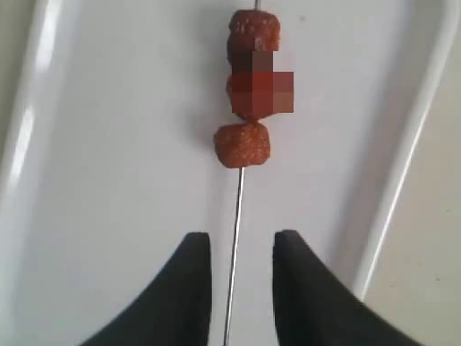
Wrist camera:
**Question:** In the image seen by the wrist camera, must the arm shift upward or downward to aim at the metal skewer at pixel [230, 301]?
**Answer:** Down

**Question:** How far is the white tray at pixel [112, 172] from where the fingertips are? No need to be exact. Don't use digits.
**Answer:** Thirteen centimetres

